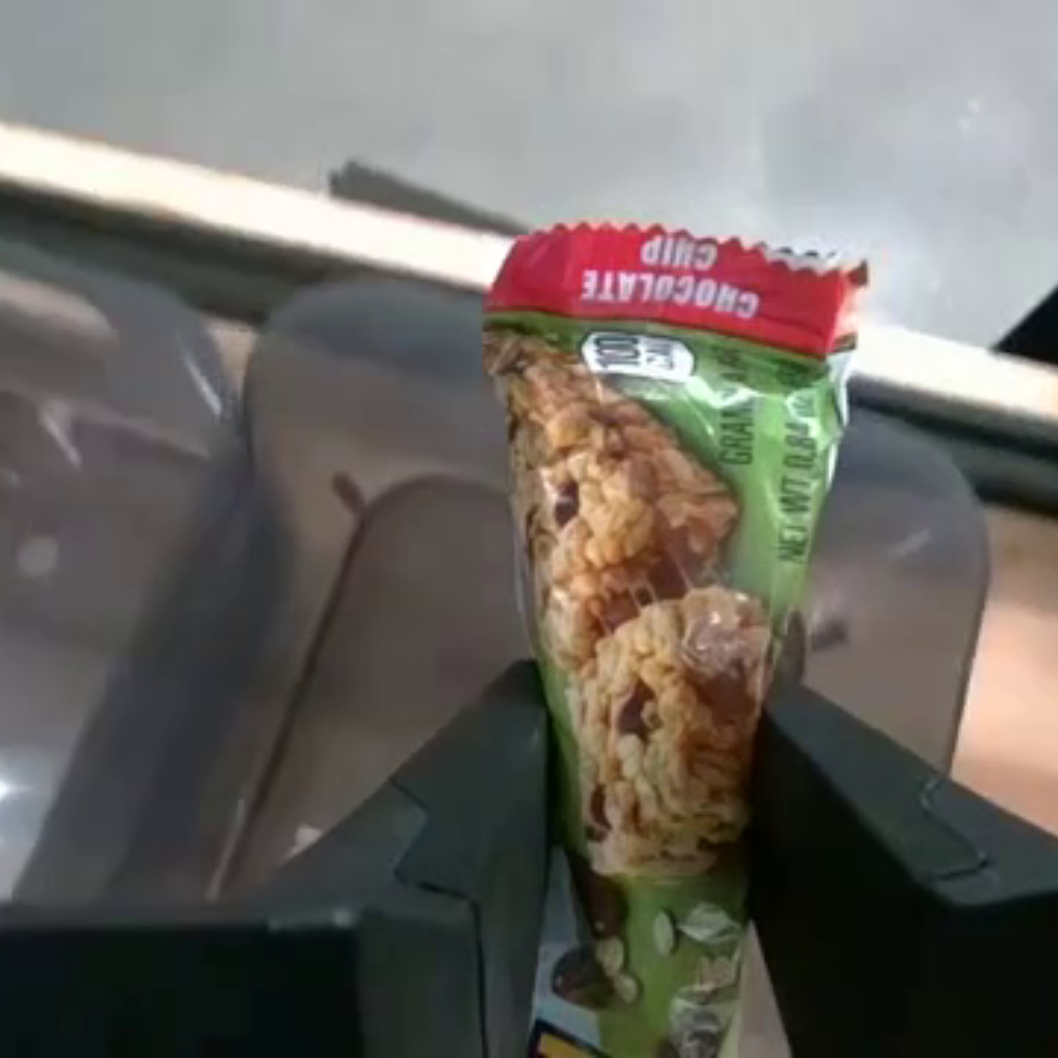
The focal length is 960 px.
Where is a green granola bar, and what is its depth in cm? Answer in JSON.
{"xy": [662, 589], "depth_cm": 9.3}
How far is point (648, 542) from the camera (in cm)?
9.3
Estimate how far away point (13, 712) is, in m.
0.238
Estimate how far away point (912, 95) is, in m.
1.278
